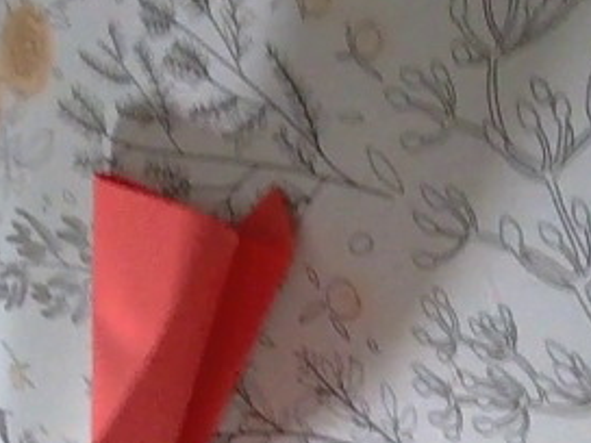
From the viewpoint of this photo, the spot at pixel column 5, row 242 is 0.286 meters away.
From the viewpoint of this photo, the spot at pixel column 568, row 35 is 0.142 meters away.
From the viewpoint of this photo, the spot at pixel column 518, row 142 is 0.151 meters away.
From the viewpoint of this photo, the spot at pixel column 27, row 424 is 0.297 meters away.
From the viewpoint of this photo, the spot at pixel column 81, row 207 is 0.250 meters away.
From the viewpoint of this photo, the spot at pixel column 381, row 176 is 0.173 meters away.
